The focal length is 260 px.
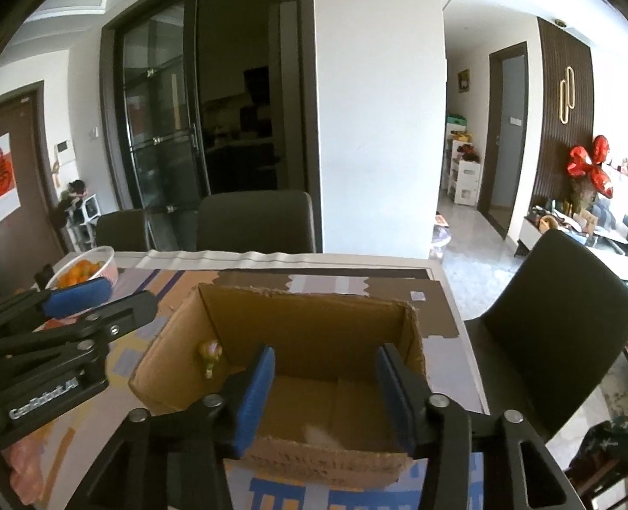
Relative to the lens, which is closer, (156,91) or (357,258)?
(357,258)

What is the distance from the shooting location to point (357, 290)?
498 mm

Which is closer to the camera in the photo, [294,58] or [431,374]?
[431,374]

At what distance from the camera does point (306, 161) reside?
1.30 meters

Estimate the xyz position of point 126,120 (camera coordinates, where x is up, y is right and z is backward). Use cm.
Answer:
(99.3, -133.6, -135.0)

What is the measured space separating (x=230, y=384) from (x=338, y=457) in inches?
3.84

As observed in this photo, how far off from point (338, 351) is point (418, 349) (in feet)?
0.37

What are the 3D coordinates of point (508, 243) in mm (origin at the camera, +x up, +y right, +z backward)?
(159, 1901, -2082)

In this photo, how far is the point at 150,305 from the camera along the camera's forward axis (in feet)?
0.41

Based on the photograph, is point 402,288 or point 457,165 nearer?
point 402,288

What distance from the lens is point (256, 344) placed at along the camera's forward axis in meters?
0.30

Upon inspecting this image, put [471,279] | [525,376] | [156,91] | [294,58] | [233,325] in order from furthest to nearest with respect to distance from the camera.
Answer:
[471,279] > [156,91] > [294,58] > [525,376] > [233,325]

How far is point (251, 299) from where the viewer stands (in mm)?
270

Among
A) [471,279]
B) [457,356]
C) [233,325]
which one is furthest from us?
[471,279]

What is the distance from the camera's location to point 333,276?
0.54 metres

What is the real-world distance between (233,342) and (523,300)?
669 millimetres

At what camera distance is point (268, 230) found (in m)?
0.73

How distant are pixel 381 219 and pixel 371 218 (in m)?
0.06

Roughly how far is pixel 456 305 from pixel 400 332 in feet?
0.85

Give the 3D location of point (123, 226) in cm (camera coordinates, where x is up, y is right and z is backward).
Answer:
(11.9, -68.3, -76.9)

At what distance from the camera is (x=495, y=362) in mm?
543

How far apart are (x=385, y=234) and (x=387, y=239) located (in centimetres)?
3.4

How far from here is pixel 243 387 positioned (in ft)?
0.26
